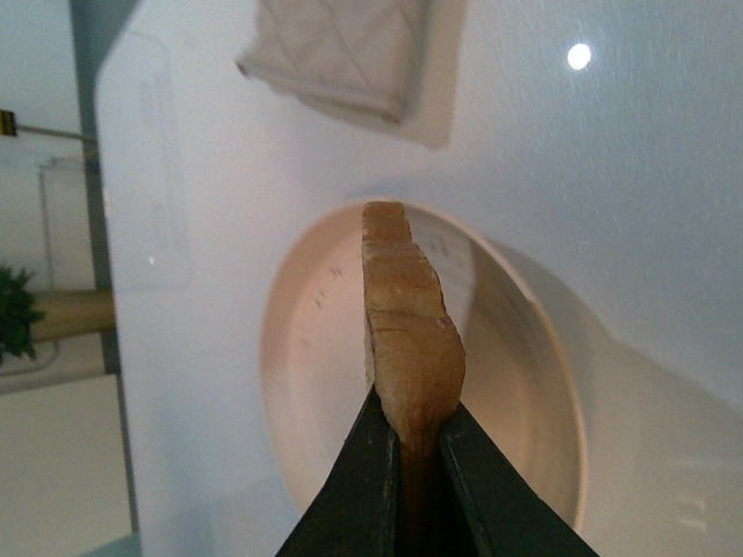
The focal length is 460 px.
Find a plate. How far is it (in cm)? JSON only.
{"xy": [302, 348], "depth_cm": 31.6}
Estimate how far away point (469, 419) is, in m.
0.083
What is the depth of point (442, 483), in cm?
7.6
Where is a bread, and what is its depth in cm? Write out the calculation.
Location: (406, 337)
Edge pixels: (374, 382), (465, 370)
Apparent span = sqrt((465 - 374)^2 + (382 - 370)^2) = 92 px
Physical span ≈ 1.7 cm
Depth = focal length * physical span / apparent span = 460 * 1.7 / 92 = 8.5 cm
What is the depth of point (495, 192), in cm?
22.7
